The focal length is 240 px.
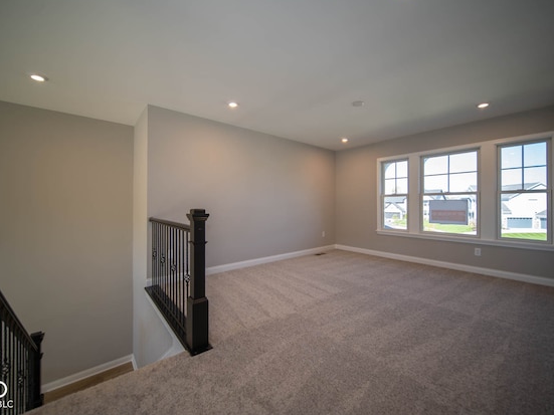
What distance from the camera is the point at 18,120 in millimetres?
3066

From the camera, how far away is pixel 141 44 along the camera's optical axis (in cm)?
203

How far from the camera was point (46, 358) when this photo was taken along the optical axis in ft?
10.8

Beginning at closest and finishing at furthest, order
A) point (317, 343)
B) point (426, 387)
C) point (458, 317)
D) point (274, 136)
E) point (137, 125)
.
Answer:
1. point (426, 387)
2. point (317, 343)
3. point (458, 317)
4. point (137, 125)
5. point (274, 136)

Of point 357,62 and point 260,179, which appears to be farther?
point 260,179

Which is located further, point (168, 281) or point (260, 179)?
point (260, 179)

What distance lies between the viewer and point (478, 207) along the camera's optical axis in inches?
155

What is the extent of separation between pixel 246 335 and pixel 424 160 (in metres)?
4.41

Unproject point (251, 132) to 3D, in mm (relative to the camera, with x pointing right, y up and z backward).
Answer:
(-465, 1381, -4320)

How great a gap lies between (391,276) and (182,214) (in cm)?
332

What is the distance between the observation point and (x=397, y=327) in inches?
88.4

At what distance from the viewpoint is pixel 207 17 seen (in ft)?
5.74

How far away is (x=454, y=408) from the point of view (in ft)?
4.54

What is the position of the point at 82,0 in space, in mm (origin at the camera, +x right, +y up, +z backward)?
(-1326, 1416, -1581)

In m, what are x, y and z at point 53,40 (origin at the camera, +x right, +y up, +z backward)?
(-1.88, 1.41, -1.95)

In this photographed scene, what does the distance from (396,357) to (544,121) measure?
155 inches

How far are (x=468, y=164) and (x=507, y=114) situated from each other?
839 millimetres

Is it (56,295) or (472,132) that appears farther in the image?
(472,132)

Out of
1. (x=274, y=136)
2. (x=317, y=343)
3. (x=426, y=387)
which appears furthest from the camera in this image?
(x=274, y=136)

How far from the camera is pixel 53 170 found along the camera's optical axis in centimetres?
330

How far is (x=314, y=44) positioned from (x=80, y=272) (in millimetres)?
4294

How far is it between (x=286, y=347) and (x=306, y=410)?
0.58 metres

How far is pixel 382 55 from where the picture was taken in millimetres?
2218
